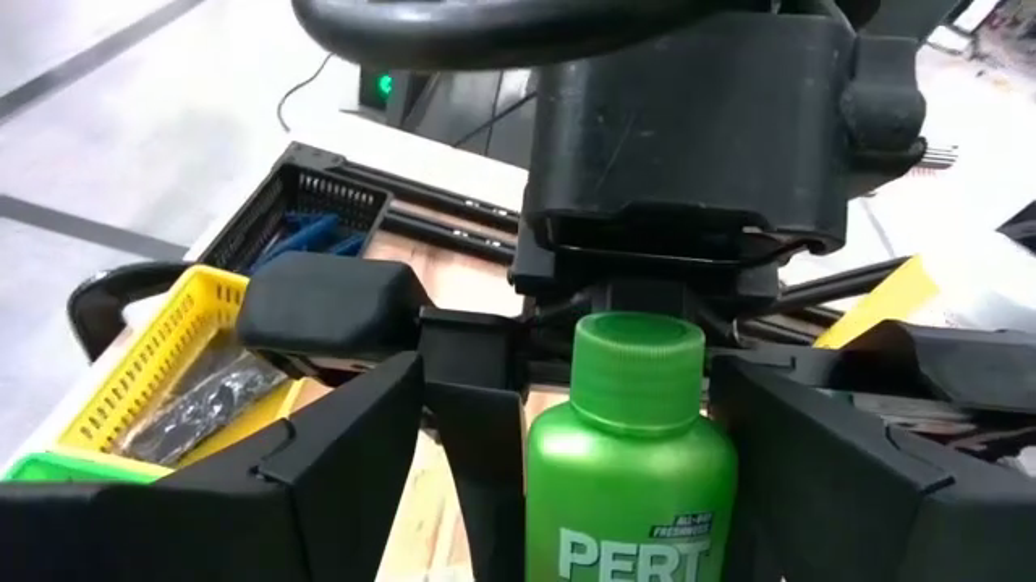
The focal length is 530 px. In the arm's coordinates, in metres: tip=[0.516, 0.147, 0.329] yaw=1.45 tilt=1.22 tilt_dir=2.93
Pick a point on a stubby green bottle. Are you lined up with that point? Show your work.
Stubby green bottle: pixel (632, 476)
Spot straight below the gripper: (569, 386)
Error right in the image: about 0.005 m
Error up in the image: about -0.026 m
Image right, in the arm's axes = (cos(yaw), sin(yaw)) = (cos(1.45), sin(1.45)) = (0.121, 0.993)
Image up, in the arm's axes = (-sin(yaw), cos(yaw)) = (-0.993, 0.121)
Move = error right * image right + error up * image up = 0.005 * (0.121, 0.993) + (-0.026) * (-0.993, 0.121) = (0.026, 0.002) m
Target = tip + move = (0.516, 0.147) + (0.026, 0.002) = (0.542, 0.149) m
Distance to move = sqrt(0.026^2 + 0.002^2) = 0.026 m
Lined up (within 0.02 m)? 0.026 >= 0.02, so no
